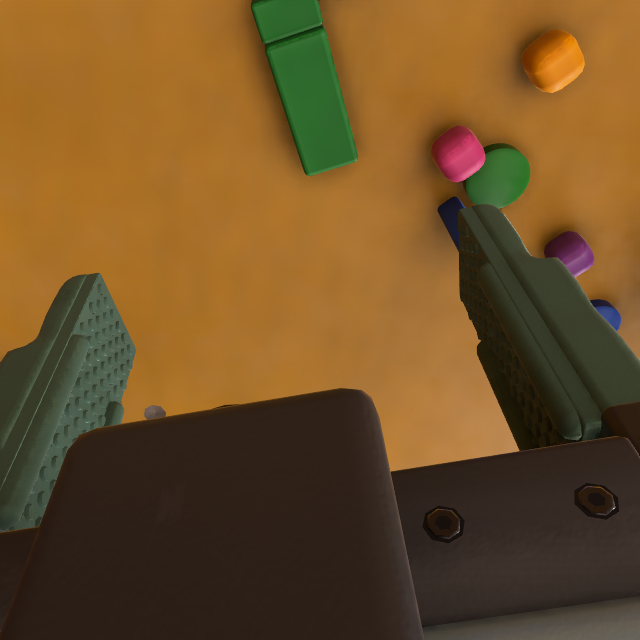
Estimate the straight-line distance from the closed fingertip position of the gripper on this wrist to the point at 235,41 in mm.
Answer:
174

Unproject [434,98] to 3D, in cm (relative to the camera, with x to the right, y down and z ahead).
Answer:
(6.0, -11.6, 29.8)

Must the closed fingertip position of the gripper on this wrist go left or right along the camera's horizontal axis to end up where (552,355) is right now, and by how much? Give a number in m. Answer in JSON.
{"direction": "right", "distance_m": 0.050}

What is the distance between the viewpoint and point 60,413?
0.114m

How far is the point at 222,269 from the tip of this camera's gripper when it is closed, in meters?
0.201

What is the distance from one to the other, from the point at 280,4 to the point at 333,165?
0.079 meters

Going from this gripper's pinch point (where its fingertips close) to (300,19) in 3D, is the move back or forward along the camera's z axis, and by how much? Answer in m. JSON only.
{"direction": "forward", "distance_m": 0.103}

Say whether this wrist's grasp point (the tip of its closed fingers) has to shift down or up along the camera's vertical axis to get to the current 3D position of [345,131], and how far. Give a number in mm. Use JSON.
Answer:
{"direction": "up", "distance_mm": 86}

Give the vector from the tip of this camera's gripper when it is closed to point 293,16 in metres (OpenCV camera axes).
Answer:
(-0.003, -0.128, 0.102)

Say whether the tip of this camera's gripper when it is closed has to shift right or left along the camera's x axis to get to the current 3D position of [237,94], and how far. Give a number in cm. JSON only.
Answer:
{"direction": "left", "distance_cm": 3.3}

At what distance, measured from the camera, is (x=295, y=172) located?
0.317 m

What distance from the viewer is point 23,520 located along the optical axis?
10.1 cm

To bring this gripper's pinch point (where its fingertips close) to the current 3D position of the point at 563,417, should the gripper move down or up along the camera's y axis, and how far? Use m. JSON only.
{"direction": "down", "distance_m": 0.025}

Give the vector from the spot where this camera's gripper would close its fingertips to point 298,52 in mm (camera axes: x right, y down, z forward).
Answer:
(-1, -115, 109)

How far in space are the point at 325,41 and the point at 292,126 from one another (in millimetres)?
42

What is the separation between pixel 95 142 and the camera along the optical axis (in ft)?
0.981

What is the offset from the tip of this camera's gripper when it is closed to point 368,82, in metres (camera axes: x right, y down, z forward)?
(0.034, -0.111, 0.133)

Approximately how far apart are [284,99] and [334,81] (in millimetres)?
26

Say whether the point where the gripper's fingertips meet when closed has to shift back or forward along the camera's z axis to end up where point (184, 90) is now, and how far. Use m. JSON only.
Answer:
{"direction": "forward", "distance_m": 0.129}

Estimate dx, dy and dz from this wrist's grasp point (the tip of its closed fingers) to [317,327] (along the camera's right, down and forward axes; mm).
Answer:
(7, 15, 225)
